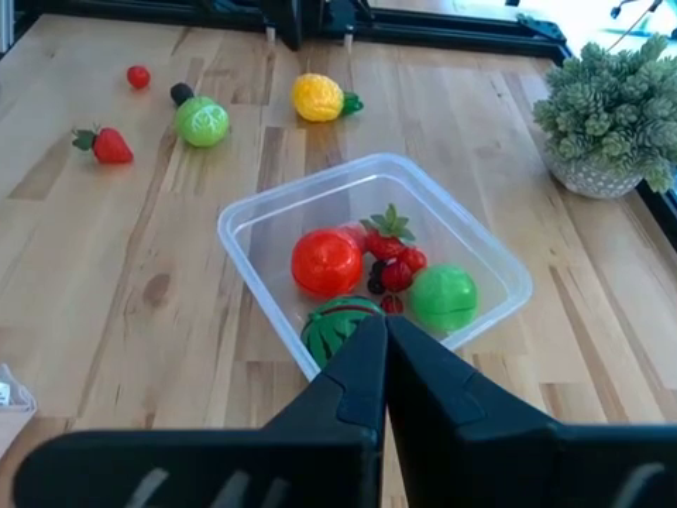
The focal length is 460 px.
depth reading for point (356,305) (metres) = 0.31
range to the green apple located at (447,295) (metres) = 0.34
the red tomato located at (326,264) z distance from camera (metres) = 0.35
